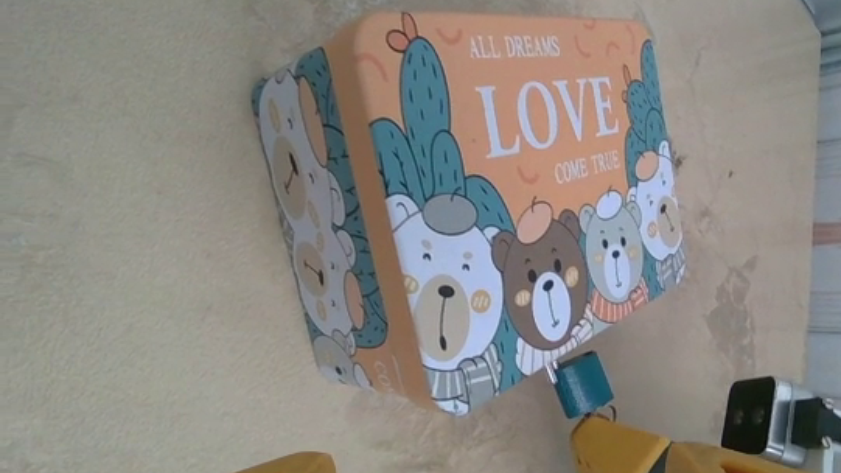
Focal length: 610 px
I'm wondering whether the orange tin is less wide than 0.25 meters.
=> yes
